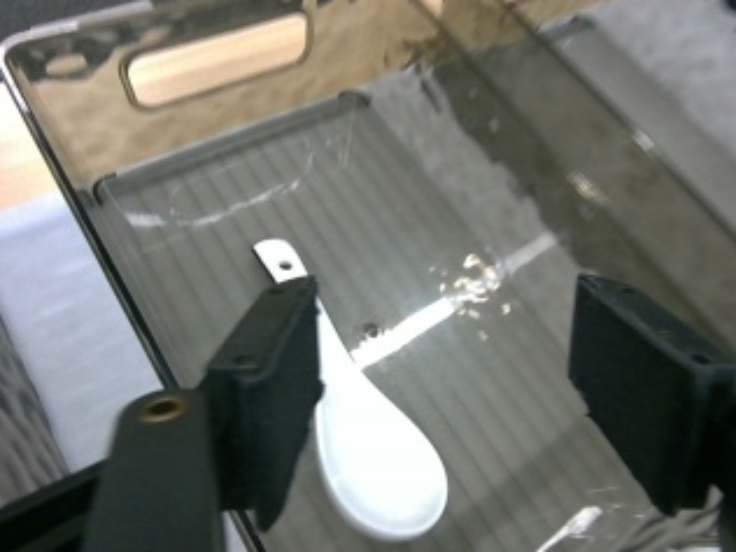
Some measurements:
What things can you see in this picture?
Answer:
White spoon, clear grey tray, dark gripper jaws
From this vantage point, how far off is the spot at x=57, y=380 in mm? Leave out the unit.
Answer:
202
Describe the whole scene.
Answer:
A white spoon with a hole in its handle lies in a see-through grey tray with a handle opening at one end. Two dark gripper jaws reach in from either side, with the spoon close to the left one. Bright reflections show on the tray, and there are pale surfaces around and beneath it.
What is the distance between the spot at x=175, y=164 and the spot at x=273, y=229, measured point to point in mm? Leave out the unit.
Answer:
59
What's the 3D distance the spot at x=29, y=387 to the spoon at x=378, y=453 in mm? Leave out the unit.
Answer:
131
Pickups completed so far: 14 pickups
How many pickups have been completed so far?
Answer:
14 pickups have been completed so far.
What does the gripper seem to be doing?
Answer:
It seems to be picking up a white spoon from a tray, or putting it down there.
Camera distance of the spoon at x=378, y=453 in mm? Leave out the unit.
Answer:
185
